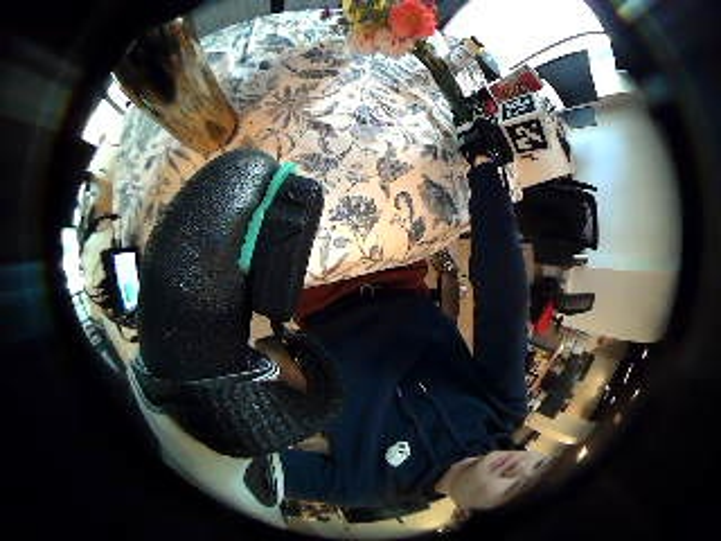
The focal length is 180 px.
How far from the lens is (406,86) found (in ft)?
1.034
